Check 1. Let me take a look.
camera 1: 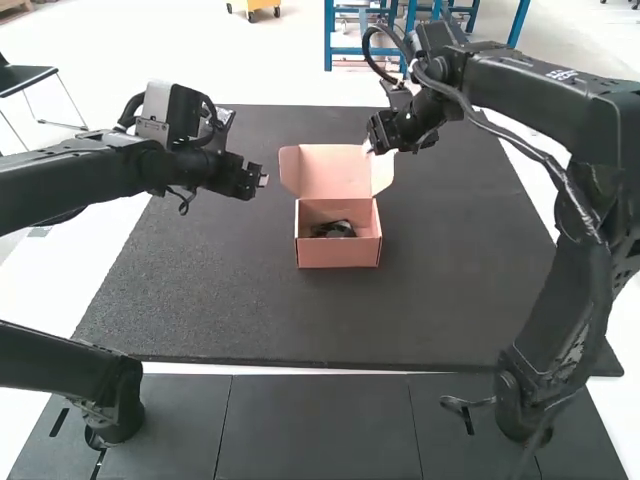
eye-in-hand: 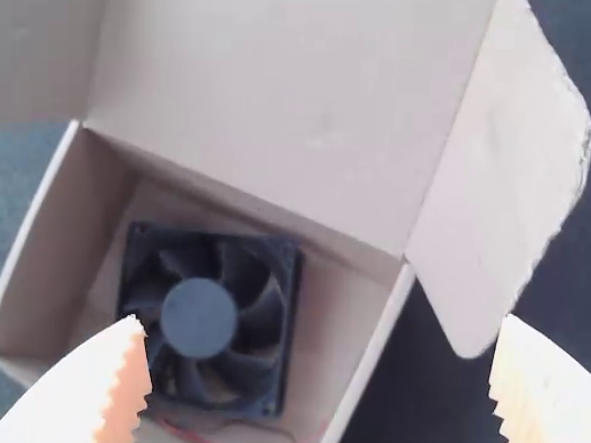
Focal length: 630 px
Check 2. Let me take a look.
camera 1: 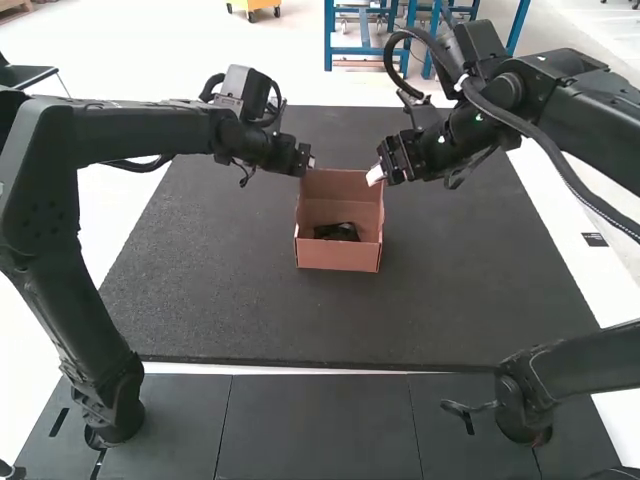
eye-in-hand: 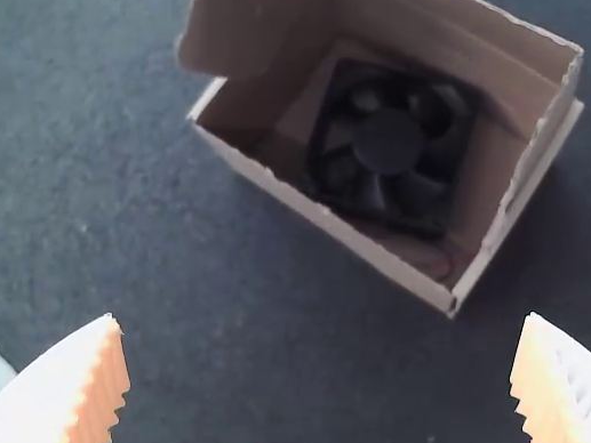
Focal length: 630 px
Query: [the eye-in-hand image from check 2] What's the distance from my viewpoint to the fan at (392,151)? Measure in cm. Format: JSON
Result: {"answer_cm": 36.7}
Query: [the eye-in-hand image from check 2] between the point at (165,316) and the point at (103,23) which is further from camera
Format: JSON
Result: {"answer": "point at (103,23)"}
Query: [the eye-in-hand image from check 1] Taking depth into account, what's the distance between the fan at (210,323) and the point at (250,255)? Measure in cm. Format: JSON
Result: {"answer_cm": 4.2}
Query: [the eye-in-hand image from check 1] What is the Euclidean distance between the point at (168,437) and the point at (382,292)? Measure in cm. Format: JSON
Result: {"answer_cm": 14.1}
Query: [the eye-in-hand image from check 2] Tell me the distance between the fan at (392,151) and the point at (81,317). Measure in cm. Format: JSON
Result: {"answer_cm": 23.8}
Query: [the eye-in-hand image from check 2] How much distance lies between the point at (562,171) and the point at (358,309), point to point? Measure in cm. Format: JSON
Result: {"answer_cm": 16.0}
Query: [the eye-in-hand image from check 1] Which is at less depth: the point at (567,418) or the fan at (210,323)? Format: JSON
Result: {"answer": "point at (567,418)"}
